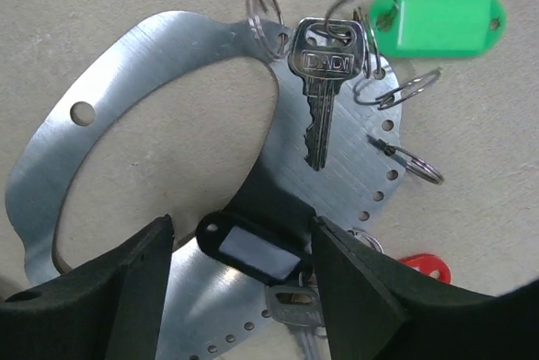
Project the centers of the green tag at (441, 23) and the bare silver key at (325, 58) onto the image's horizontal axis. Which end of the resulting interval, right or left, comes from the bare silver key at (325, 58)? left
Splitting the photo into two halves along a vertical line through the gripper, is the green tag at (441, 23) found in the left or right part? right
